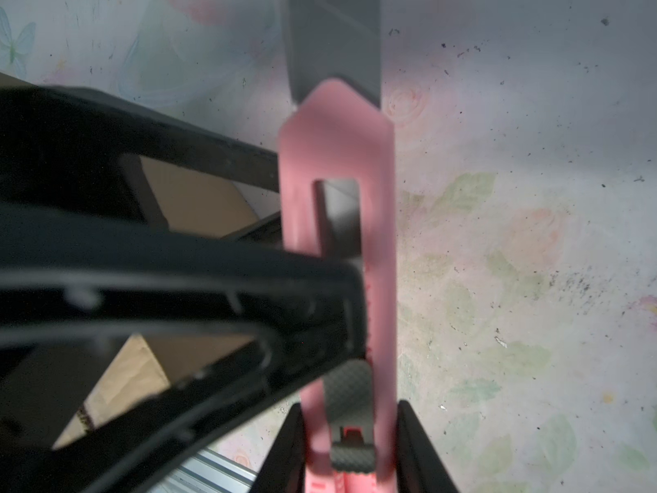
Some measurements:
Need depth of the grey blade at (334, 42) from the camera.
6.2 cm
What depth would a depth sensor at the camera report for the surface at (472, 317)?
23.5 cm
How far is the surface at (641, 110) from where the picture was taken?
18.5 cm
Which of these is closer to the viewer: the surface at (655, 199) or the surface at (493, 402)?
the surface at (655, 199)
How far off is the surface at (501, 438) from whoever took this picture?
23.0 cm
